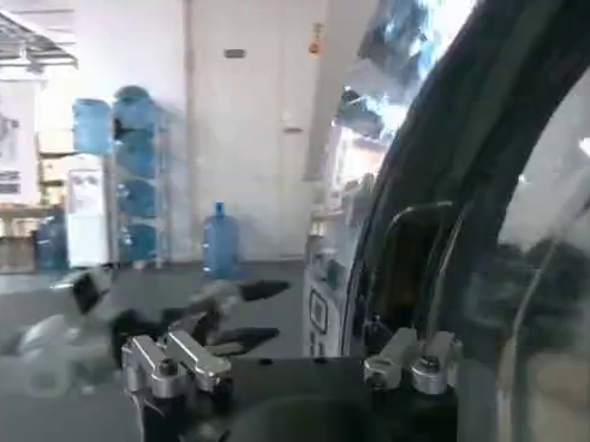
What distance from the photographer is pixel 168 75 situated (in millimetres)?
2328

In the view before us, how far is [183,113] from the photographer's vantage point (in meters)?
2.356

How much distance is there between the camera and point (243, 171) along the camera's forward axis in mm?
2441

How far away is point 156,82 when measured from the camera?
2.324 metres

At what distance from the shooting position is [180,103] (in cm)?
234.9

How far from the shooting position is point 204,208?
2.429 m

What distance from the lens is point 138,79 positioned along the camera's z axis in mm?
2315

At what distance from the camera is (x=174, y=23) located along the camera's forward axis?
2.298m

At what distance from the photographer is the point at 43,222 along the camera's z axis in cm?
225.8
